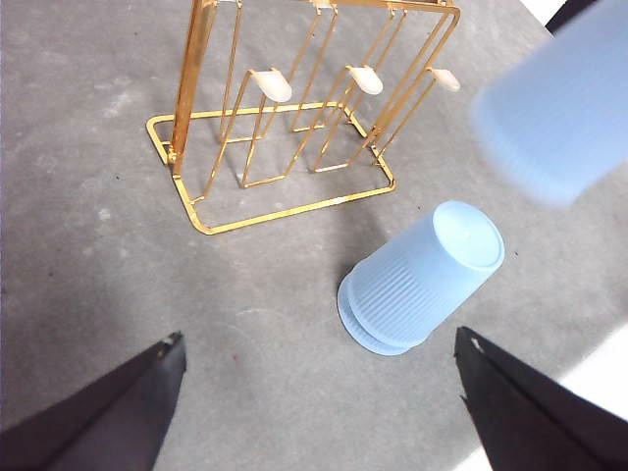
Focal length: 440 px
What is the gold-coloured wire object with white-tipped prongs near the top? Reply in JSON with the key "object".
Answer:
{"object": "wire rack"}
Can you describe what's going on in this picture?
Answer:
A gold wire rack with pale-tipped prongs stands on a dark grey surface, and a light blue ribbed cup sits upside down near it. Another blue object, blurry and close to the camera, comes in from the upper right. Two dark gripper fingers show at the bottom edge.
What's the distance to the cupholder at (x=286, y=109) from the camera position? [inches] Just the number.
Answer:
19.3
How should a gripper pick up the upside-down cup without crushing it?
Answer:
Gently, by its sides
Depth reading at the surface at (x=461, y=323)? [inches] Just the number.
Answer:
16.9
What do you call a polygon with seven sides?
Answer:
A heptagon
